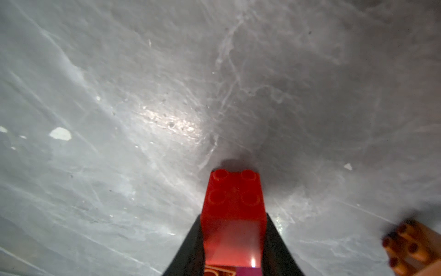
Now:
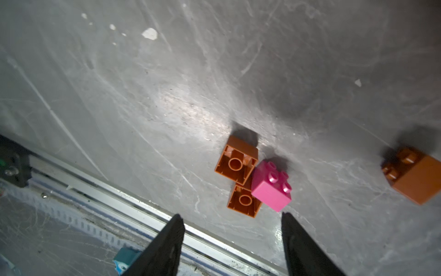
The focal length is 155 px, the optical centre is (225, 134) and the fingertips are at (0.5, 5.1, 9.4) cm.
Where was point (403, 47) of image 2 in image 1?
[400, 127]
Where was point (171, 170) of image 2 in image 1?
[137, 265]
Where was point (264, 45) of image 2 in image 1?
[222, 136]
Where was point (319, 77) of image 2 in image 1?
[299, 164]
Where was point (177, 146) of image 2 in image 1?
[137, 243]
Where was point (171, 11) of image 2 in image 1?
[82, 106]
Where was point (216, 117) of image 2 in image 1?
[177, 213]
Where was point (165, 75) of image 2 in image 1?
[98, 177]
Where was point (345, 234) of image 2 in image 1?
out of view
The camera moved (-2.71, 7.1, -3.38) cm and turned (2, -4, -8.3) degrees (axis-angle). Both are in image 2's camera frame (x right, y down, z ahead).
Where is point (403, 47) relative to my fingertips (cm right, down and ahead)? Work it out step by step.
Same point in image 1: (400, 127)
Lens distortion: small
Without the rotation = (400, 127) rotated by (-2, 4, 8.3) degrees = (426, 160)
Shift in y = 160 - 47 = 113 px
Pixels from centre = 160 - 134 = 26 px
Depth = (focal length * move down - pixels from centre * move ahead) / shift = (155 * 7.1 - 26 * (-3.38)) / 113 = (1100.5 - (-87.88)) / 113 = 1188.38 / 113 = 10.5 cm
Right of the camera ≈ 12.1 cm
Down from the camera ≈ -5.5 cm
From the fingertips = (right, down, depth) - fingertips = (12.1, -5.5, 10.5) - (0.5, 5.1, 9.4) = (11.6, -10.6, 1.1) cm
Between the fingers? no
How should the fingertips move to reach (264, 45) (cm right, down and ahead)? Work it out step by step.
Same point in image 1: (222, 136)
Lens distortion: small
Without the rotation = (222, 136) rotated by (-2, 4, 8.3) degrees = (232, 142)
Shift in y = 142 - 45 = 97 px
Pixels from centre = 142 - 134 = 8 px
Depth = (focal length * move down - pixels from centre * move ahead) / shift = (155 * 7.1 - 8 * (-3.38)) / 97 = (1100.5 - (-27.04)) / 97 = 1127.54 / 97 = 11.6 cm
Right of the camera ≈ 2.9 cm
Down from the camera ≈ -6.2 cm
From the fingertips = (right, down, depth) - fingertips = (2.9, -6.2, 11.6) - (0.5, 5.1, 9.4) = (2.4, -11.3, 2.2) cm
Between the fingers? no
